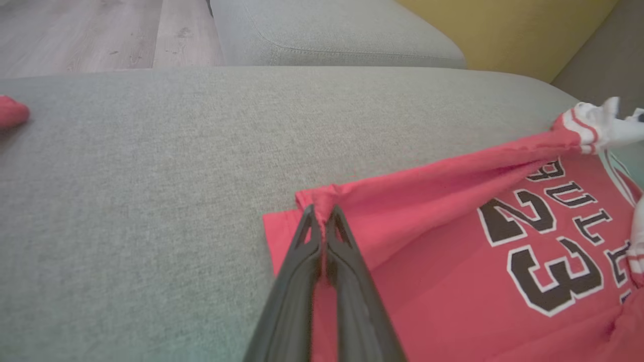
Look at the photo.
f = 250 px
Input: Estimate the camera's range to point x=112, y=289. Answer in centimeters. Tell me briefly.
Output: I'd say 10.9 centimeters.
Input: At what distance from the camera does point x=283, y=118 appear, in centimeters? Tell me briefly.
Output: Around 21.0 centimeters.
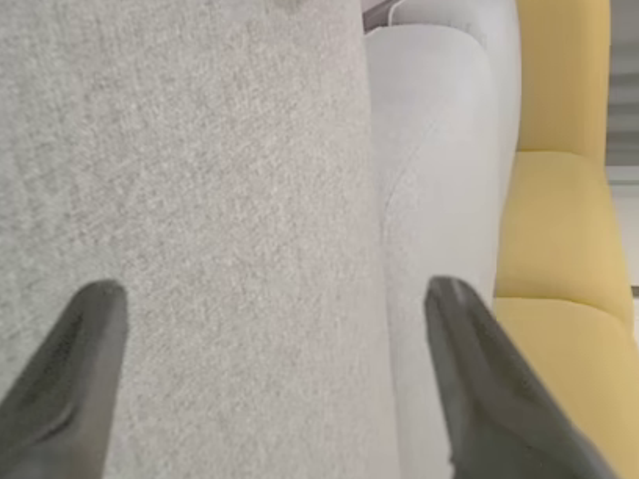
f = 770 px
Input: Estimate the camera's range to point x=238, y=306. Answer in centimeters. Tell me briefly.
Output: I'd say 20.3 centimeters.
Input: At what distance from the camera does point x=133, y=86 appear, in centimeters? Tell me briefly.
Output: Around 15.5 centimeters.
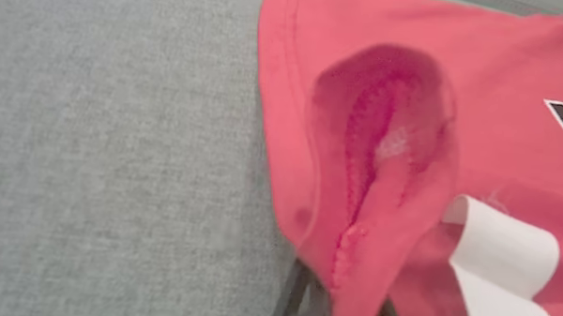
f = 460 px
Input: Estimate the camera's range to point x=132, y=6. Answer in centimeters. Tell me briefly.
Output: I'd say 21.4 centimeters.
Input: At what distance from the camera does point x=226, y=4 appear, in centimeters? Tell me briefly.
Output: Around 23.3 centimeters.
